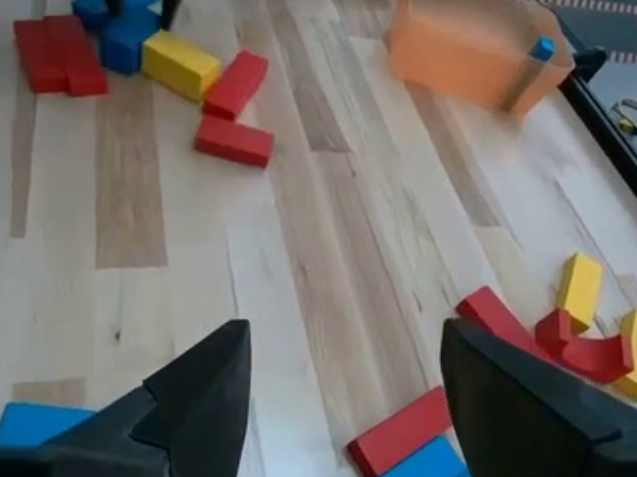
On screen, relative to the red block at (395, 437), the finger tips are higher.
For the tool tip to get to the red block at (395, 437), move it 4.9 cm right, 15.6 cm down and 15.5 cm forward.
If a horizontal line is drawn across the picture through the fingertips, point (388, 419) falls below it.
